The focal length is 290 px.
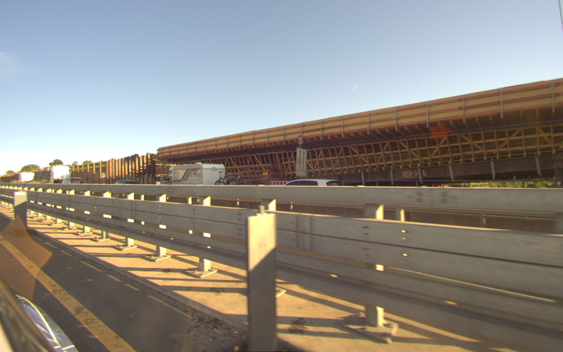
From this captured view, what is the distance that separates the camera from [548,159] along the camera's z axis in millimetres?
15674

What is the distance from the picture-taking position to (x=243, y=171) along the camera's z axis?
2871 centimetres

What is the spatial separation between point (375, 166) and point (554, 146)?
10962mm

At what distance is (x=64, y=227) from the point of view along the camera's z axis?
905 cm

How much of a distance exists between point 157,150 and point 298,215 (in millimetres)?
32603

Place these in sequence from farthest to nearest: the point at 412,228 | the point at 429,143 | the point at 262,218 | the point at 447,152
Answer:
the point at 429,143 → the point at 447,152 → the point at 262,218 → the point at 412,228

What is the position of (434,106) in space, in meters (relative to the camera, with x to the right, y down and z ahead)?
(9.07, -3.82, 16.85)

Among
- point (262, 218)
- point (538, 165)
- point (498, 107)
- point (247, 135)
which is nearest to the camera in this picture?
point (262, 218)

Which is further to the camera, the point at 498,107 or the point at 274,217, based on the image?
the point at 498,107

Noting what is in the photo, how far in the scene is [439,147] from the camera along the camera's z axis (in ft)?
61.8

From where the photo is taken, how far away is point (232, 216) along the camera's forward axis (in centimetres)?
1056

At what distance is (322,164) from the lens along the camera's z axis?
27.2 meters

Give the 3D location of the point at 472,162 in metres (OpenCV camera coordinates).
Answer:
(11.96, -0.71, 17.89)

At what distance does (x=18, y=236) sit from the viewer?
7981 mm

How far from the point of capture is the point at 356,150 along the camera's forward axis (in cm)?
2231

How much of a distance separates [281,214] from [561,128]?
1684cm

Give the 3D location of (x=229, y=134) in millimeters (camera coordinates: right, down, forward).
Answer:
(-4590, -3797, 28365)

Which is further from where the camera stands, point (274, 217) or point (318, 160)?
point (318, 160)

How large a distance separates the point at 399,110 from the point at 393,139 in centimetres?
266

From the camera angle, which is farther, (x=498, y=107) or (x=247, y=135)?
(x=247, y=135)

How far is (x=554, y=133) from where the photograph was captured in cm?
1510

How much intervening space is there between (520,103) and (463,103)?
2.39 metres

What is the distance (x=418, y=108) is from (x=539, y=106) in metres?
5.38
